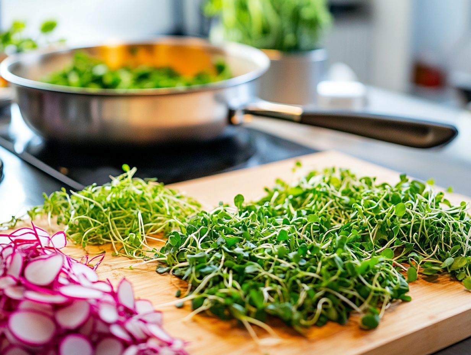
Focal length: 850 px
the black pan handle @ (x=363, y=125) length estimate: 7.1 inches
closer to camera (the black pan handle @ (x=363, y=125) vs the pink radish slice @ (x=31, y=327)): the pink radish slice
